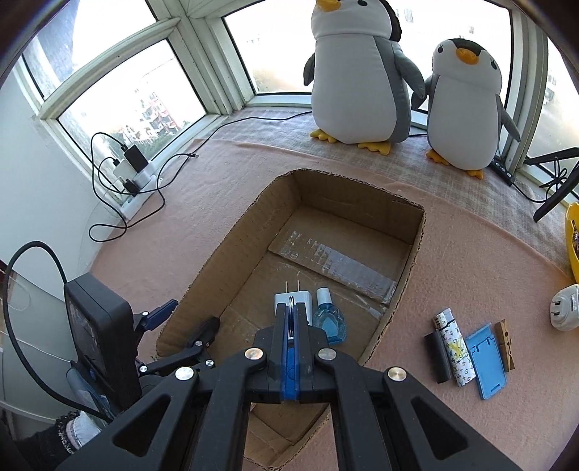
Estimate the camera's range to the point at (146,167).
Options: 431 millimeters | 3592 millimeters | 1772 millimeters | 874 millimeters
431 millimeters
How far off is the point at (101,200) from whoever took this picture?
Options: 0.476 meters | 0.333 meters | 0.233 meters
0.333 meters
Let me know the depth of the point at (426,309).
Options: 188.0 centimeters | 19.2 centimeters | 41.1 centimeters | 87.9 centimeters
19.2 centimeters
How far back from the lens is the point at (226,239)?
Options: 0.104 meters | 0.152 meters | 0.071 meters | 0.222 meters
0.222 meters
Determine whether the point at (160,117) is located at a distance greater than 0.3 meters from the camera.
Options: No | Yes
Yes
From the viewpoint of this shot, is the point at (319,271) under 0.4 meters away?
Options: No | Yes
Yes
